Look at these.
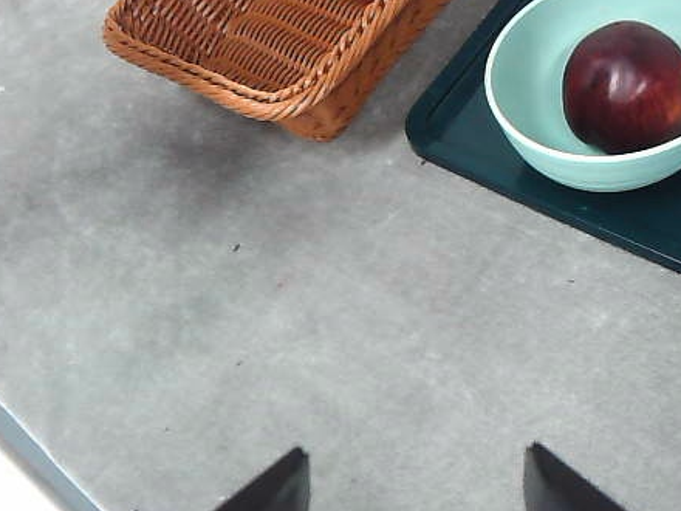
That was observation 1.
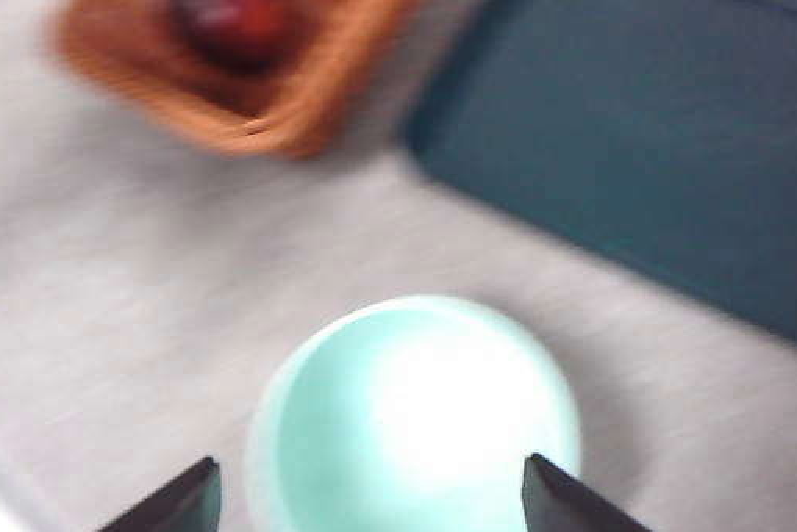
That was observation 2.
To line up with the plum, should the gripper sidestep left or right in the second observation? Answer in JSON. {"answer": "left"}
